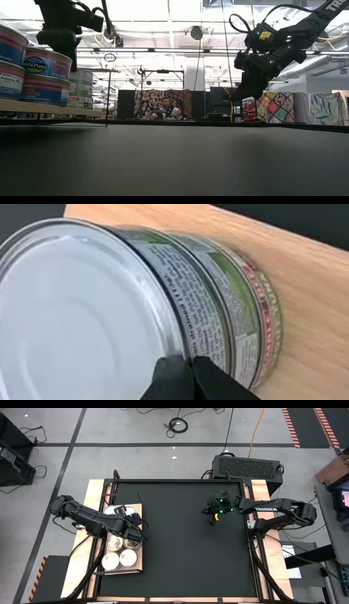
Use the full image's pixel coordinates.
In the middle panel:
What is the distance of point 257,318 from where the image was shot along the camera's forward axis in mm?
163

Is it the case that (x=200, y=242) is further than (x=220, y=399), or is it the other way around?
(x=200, y=242)

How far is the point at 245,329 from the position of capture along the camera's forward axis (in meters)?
0.152

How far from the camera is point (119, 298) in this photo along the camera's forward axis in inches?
4.61

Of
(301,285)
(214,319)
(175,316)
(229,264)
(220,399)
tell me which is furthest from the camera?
(301,285)

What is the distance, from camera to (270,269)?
0.630ft

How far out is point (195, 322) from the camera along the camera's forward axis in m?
0.122

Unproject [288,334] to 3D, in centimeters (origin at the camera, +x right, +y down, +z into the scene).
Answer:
(5.0, 1.4, 19.1)

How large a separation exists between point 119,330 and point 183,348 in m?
0.019

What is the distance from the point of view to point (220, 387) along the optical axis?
0.085 m

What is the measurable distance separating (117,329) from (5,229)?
0.259 meters

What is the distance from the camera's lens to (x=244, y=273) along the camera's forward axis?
0.171 metres

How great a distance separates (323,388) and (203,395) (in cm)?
12.1

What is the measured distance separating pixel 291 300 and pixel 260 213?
0.072 m

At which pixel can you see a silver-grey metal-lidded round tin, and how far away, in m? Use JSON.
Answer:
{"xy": [70, 343], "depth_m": 0.126}

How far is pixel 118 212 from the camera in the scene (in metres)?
0.229

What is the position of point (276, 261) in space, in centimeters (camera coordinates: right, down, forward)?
(4.5, -1.8, 19.1)

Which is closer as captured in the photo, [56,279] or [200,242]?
[56,279]
